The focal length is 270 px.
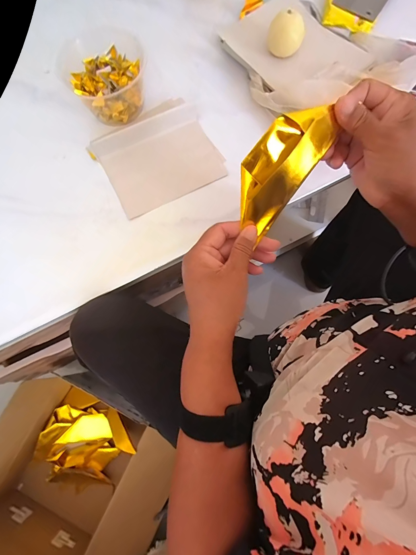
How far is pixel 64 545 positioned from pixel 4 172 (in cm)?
83.0

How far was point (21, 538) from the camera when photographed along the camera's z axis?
611mm

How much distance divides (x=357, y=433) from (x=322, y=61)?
574mm

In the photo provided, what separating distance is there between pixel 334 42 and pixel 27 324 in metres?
0.708

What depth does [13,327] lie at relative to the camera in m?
0.407

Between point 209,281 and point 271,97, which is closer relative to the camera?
point 209,281

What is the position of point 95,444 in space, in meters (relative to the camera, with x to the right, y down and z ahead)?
(-0.297, 0.441, 0.704)

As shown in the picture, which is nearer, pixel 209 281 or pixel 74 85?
pixel 209 281

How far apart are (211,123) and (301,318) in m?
0.372

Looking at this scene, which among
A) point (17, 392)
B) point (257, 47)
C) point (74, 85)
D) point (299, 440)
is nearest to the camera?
point (299, 440)

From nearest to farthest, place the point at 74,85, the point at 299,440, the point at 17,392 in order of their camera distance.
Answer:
the point at 299,440
the point at 74,85
the point at 17,392

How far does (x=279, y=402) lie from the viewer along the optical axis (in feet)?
0.804

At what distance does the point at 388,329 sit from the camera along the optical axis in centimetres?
25.0

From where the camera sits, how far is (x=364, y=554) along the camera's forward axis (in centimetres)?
14.7

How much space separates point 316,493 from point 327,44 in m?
0.655

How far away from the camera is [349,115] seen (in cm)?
24.4

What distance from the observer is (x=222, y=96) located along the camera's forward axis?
1.595ft

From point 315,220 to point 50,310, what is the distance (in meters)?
0.688

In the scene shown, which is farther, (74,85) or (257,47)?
(257,47)

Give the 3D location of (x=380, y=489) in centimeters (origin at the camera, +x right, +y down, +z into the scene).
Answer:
(10.4, 12.8, 16.1)

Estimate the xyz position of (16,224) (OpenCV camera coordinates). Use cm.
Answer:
(-31.8, -8.9, 44.3)

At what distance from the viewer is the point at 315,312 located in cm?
37.5

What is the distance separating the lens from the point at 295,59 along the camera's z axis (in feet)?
1.561
